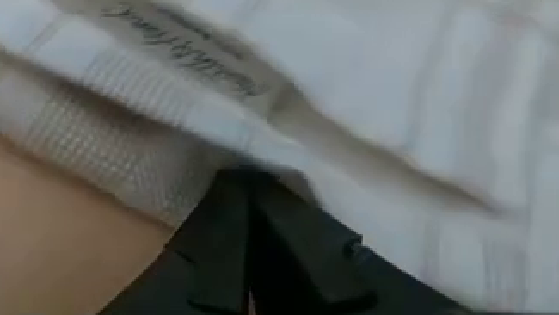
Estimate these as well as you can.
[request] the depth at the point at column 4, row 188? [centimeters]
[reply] About 9.2 cm
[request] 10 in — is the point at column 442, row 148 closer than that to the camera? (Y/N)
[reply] Y
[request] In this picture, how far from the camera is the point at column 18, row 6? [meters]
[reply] About 0.095 m
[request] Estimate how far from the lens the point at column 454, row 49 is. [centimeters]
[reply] About 13.3 cm
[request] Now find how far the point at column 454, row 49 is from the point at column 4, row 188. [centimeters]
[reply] About 10.1 cm
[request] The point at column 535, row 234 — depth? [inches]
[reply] About 5.1 in
